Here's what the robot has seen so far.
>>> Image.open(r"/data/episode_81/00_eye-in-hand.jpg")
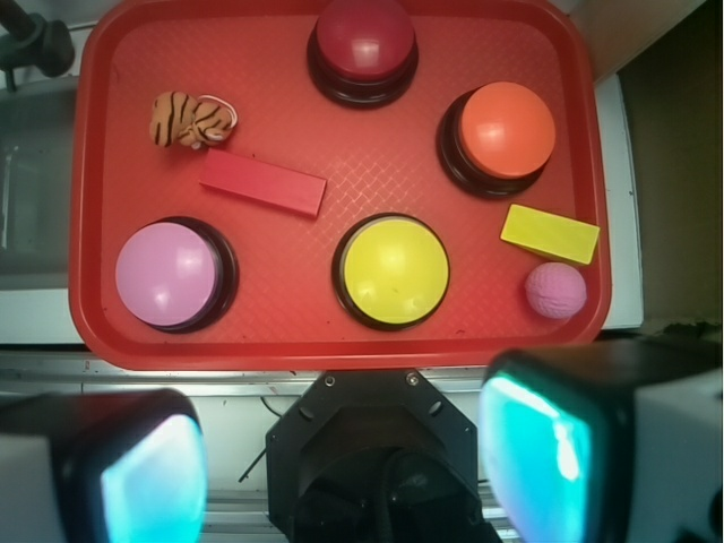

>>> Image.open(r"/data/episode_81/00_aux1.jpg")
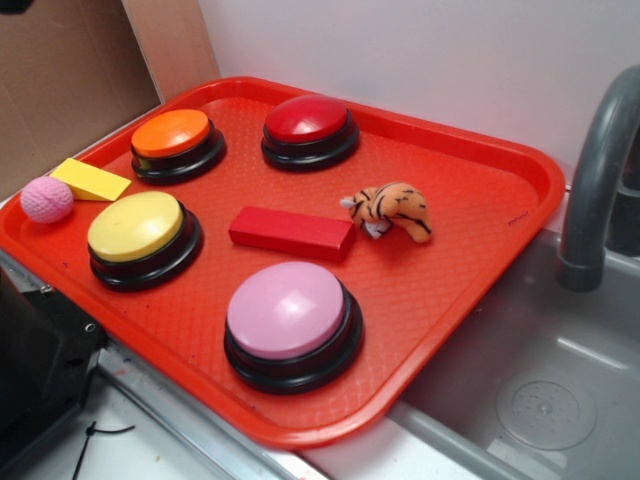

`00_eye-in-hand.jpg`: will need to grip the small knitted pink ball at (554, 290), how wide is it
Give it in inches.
1.6 inches

